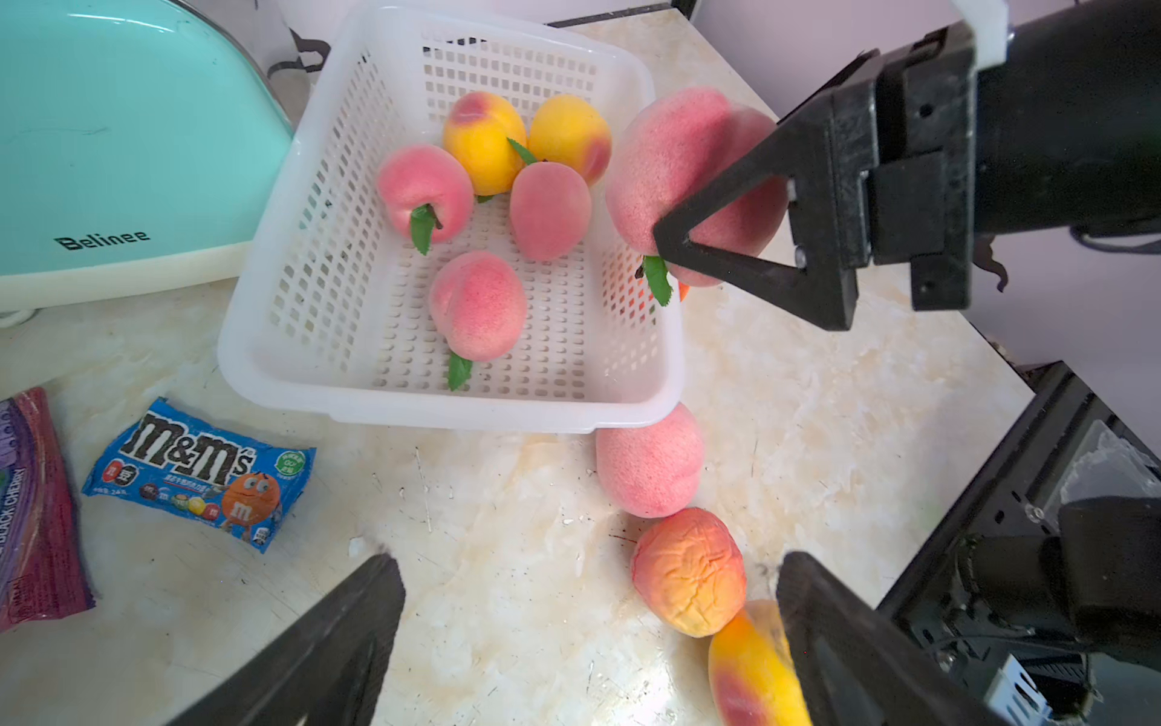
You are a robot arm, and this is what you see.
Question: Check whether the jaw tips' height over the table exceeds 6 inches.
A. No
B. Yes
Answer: B. Yes

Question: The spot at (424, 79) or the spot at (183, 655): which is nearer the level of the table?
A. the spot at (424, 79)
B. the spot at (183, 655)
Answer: B. the spot at (183, 655)

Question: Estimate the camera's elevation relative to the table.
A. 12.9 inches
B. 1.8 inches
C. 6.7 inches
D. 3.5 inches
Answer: A. 12.9 inches

